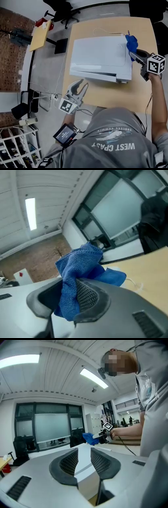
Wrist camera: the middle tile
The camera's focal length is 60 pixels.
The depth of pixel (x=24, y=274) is 152 cm.
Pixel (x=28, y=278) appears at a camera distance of 159 cm.
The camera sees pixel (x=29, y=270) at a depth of 209 cm.
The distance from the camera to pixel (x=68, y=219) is 269 cm.
